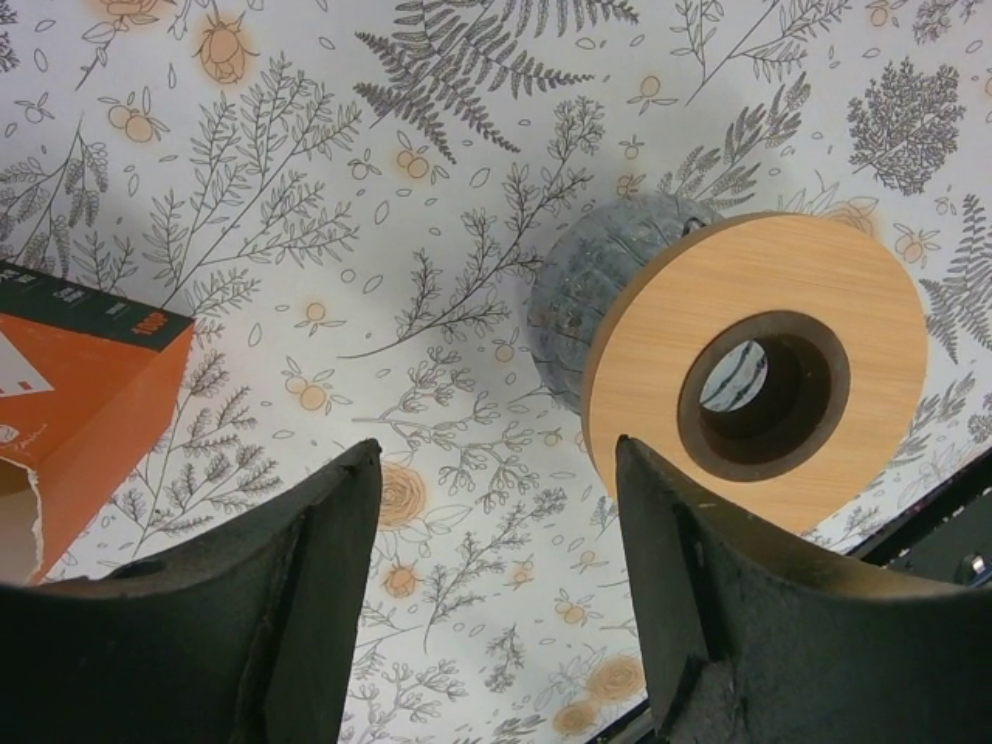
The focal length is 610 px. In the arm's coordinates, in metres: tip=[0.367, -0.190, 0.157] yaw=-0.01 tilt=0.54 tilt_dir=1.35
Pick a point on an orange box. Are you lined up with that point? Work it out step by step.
Orange box: at (90, 360)
Going straight down, the gripper lands at: (460, 313)
Gap right in the picture ≈ -0.130 m
Gap up in the picture ≈ 0.005 m (measured parallel to the ground, though from here the point appears below the landing spot)
Picture right, in the arm's axes = (cos(yaw), sin(yaw)) = (cos(-0.01), sin(-0.01)) = (1.000, -0.010)
Picture up, in the arm's axes = (-sin(yaw), cos(yaw)) = (0.010, 1.000)
Move = gap right · picture right + gap up · picture up = -0.130 · (1.000, -0.010) + 0.005 · (0.010, 1.000) = (-0.130, 0.006) m
Target = tip + move = (0.367, -0.190) + (-0.130, 0.006) = (0.237, -0.184) m
Distance to move = √((-0.130)² + 0.006²) = 0.130 m
Lined up (within 0.02 m)? 0.130 ≥ 0.02, so no
